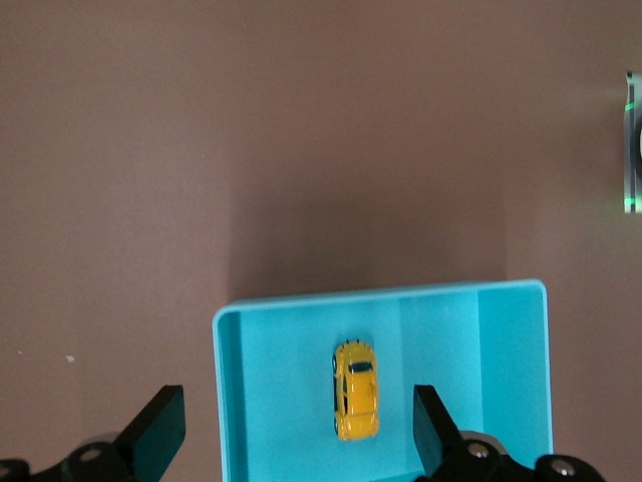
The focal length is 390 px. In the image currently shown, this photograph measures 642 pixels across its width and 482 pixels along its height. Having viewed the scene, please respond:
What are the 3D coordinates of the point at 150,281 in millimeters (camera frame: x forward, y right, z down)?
(387, -173, 36)

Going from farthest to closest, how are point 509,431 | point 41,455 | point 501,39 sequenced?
1. point 501,39
2. point 509,431
3. point 41,455

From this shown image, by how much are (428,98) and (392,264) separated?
20.4 cm

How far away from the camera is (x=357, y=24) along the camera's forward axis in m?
0.445

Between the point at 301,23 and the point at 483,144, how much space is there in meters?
0.259

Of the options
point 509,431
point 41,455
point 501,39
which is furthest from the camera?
point 501,39

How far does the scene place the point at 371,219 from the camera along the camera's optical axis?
0.445 metres

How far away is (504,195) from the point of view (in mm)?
489

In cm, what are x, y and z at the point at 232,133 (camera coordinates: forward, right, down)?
(40.9, -9.7, -11.8)

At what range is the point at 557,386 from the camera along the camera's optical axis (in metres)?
0.506

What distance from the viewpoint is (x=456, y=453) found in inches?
4.12

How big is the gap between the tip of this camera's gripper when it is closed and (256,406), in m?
0.273

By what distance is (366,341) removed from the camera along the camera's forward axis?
1.439ft

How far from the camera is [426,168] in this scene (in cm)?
46.3

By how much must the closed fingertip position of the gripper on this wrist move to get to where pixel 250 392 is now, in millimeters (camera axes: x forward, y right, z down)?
(242, -67, 92)

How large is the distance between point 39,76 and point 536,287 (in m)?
0.523

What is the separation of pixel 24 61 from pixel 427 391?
45.0 cm

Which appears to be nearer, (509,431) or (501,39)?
(509,431)

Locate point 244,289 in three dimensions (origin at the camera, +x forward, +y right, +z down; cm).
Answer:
(40.9, -8.4, 4.7)

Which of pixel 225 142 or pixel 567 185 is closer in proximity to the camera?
pixel 225 142

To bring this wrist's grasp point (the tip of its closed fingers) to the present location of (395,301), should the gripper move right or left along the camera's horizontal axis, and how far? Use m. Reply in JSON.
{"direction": "right", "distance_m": 0.093}

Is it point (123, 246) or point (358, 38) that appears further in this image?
point (358, 38)

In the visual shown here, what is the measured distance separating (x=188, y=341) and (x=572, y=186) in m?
0.517

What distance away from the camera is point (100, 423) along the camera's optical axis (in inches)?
14.74

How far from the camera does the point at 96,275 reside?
0.376 meters

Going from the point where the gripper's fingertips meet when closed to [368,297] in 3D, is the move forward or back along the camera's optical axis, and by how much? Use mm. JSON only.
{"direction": "forward", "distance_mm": 171}

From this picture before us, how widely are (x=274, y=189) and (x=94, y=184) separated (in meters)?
0.175
